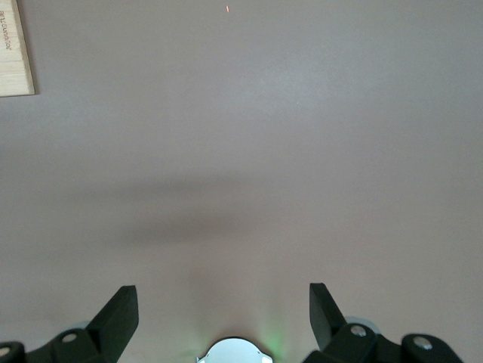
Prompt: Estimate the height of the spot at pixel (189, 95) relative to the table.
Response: 0.0 centimeters

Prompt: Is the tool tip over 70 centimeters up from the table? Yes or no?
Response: no

